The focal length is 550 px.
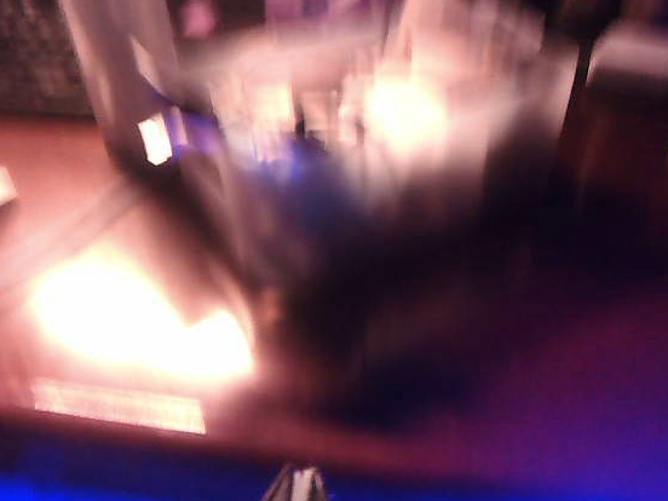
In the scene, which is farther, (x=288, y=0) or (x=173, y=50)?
(x=288, y=0)

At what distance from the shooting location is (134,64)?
1.244ft

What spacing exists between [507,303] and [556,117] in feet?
0.430

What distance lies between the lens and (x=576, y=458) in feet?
0.676

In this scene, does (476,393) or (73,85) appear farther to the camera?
(73,85)

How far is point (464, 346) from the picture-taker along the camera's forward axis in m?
0.249

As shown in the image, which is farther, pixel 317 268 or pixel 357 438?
pixel 317 268

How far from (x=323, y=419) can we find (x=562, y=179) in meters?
0.228

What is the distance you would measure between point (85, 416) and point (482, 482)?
0.162m

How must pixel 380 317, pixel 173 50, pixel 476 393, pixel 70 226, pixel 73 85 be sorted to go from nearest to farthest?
1. pixel 476 393
2. pixel 380 317
3. pixel 70 226
4. pixel 173 50
5. pixel 73 85

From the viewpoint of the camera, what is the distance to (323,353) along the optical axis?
0.820 feet

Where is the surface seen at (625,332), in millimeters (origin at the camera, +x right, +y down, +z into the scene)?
(135, 38, 251)

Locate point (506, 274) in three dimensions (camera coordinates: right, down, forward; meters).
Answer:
(0.090, 0.012, 0.285)

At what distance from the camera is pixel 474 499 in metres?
0.202

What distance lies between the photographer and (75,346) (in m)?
0.260

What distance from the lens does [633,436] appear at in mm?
212

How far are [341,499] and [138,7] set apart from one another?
320 mm

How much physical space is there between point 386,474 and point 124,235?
20.5 cm

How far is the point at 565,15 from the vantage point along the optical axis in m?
0.596

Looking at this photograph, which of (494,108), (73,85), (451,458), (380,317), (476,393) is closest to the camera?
(451,458)

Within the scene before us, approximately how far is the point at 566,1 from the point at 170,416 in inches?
23.14

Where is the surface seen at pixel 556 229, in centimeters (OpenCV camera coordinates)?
(12.8, -1.2, 31.2)

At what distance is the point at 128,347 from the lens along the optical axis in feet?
0.845
